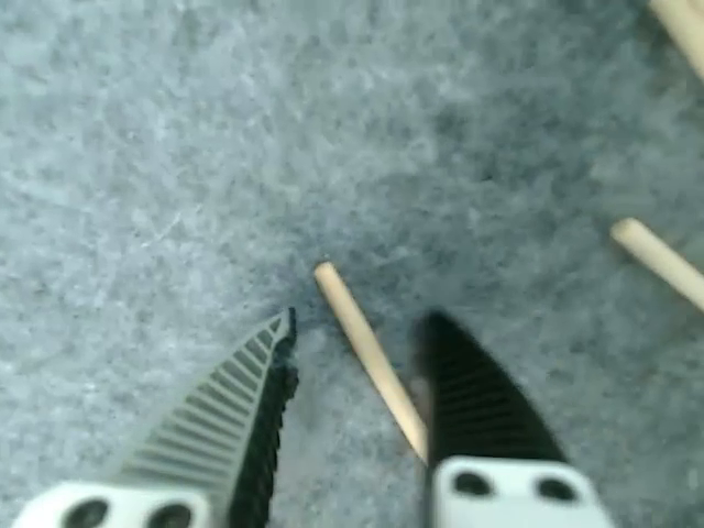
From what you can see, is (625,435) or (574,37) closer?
(574,37)

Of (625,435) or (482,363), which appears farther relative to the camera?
(625,435)

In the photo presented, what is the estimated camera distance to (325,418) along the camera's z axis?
16.0 cm

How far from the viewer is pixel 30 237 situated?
0.135 metres

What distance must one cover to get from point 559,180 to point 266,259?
7.8 centimetres

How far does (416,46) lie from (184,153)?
6.1 centimetres

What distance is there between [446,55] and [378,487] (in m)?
0.139

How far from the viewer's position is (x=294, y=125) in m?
0.122

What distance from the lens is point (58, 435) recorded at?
0.547ft

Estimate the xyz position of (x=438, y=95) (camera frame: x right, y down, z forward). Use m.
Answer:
(0.022, -0.039, 0.118)

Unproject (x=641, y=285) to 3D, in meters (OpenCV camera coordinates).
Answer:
(0.080, 0.007, 0.136)

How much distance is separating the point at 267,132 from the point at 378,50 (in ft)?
0.106

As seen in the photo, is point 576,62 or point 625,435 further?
point 625,435

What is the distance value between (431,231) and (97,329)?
101mm

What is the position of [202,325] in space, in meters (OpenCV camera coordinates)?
(-0.041, 0.019, 0.147)

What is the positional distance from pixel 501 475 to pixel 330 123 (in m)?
0.084

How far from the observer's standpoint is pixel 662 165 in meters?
0.122

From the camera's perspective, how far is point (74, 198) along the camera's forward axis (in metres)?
0.130

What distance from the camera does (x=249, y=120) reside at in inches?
4.78

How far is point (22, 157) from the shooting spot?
0.126 m

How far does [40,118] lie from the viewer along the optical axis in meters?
0.122
